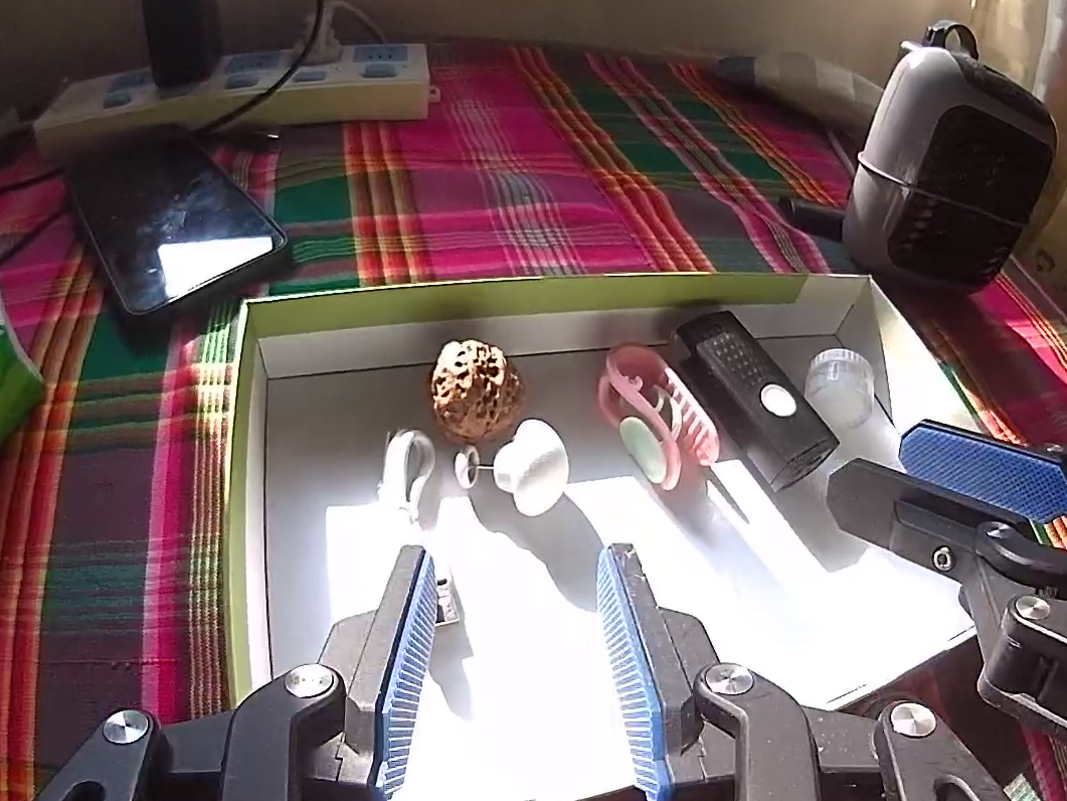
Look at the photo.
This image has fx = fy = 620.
What gripper opening do I need for the walnut at pixel (474, 379)?
Options: 2 inches | 1 inch
Answer: 1 inch
The phone — depth?
Options: 27 inches | 16 inches | 9 inches | 5 inches
Answer: 9 inches
What distance separates the pink clip from the camera?
Options: 8 inches | 4 inches
Answer: 8 inches
